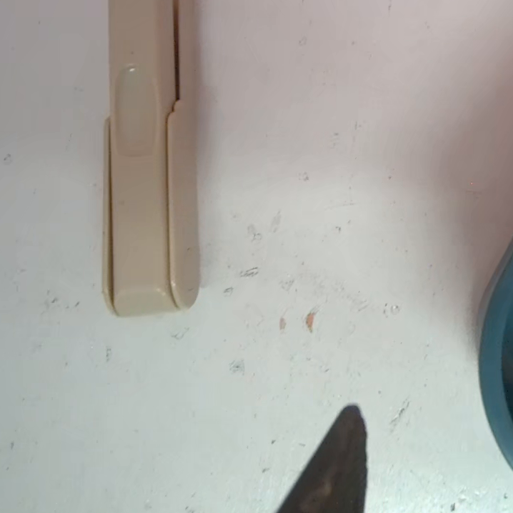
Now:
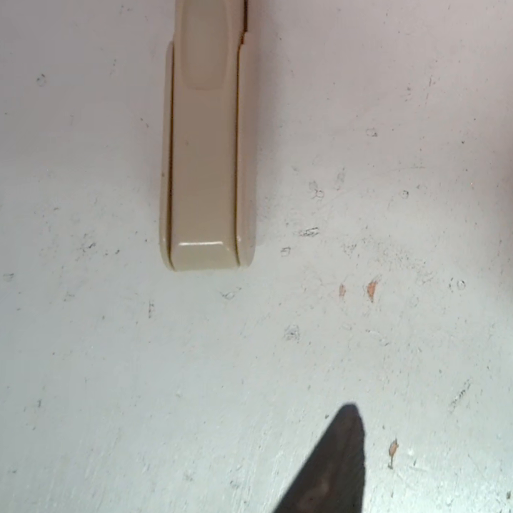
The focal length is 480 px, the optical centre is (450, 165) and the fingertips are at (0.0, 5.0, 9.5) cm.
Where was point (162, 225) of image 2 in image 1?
[105, 277]
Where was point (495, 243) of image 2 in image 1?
[426, 268]
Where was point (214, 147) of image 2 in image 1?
[146, 204]
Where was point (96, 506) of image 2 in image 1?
out of view
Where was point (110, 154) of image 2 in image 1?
[67, 218]
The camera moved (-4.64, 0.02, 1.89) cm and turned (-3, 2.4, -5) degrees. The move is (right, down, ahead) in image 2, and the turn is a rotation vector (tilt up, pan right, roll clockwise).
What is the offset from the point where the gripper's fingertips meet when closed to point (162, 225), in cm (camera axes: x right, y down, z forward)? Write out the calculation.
Match in image 1: (105, 277)
Lens distortion: small
Corrected for the turn = (105, 277) rotated by (3, -2.4, 5) degrees = (69, 222)
Disparity in x = 69 − 162 = -93 px
Pixels from centre = 69 − 450 = -381 px
Depth = (focal length × move right − pixels from centre × move ahead) ÷ disparity = (480 × (-4.64) − (-381) × 1.89) ÷ (-93) = (-2227.2 − (-720.09)) ÷ (-93) = -1507.11 ÷ (-93) = 16.2 cm
Right of the camera = (x − centre x) × depth ÷ focal length = (162 − 450) × 16.2 ÷ 480 = -9.7 cm
Down from the camera = (y − centre y) × depth ÷ focal length = (225 − 165) × 16.2 ÷ 480 = 2.0 cm
Offset = (right, down, depth) − fingertips = (-9.7, 2.0, 16.2) − (0.0, 5.0, 9.5) = (-9.7, -3.0, 6.7) cm
Would the fingertips close on that exact spot? no
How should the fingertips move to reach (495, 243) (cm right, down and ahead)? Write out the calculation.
Match in image 1: (426, 268)
Lens distortion: small
Corrected for the turn = (426, 268) rotated by (3, -2.4, 5) degrees = (398, 239)
Disparity in x = 398 − 495 = -97 px
Pixels from centre = 398 − 450 = -52 px
Depth = (focal length × move right − pixels from centre × move ahead) ÷ disparity = (480 × (-4.64) − (-52) × 1.89) ÷ (-97) = (-2227.2 − (-98.28)) ÷ (-97) = -2128.92 ÷ (-97) = 21.9 cm
Right of the camera ≈ 2.1 cm
Down from the camera ≈ 3.4 cm
Offset = (right, down, depth) − fingertips = (2.1, 3.4, 21.9) − (0.0, 5.0, 9.5) = (2.1, -1.6, 12.4) cm
Would the fingertips close on that exact spot? no
